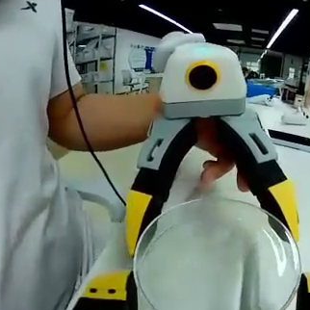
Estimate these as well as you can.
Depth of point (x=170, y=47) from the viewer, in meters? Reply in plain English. Point (x=170, y=47) appears at a camera distance of 0.167 meters.
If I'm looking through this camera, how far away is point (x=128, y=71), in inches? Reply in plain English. In camera coordinates, point (x=128, y=71) has a depth of 221.1 inches.
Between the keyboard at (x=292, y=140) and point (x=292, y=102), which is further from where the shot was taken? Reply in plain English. Seen from the camera, of point (x=292, y=102) and the keyboard at (x=292, y=140) the further one is point (x=292, y=102).
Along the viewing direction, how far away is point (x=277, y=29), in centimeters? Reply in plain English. The camera is separated from point (x=277, y=29) by 408.6 centimeters.
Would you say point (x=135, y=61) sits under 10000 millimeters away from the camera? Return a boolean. True
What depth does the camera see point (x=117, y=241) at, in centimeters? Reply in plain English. The depth of point (x=117, y=241) is 18.4 centimeters.
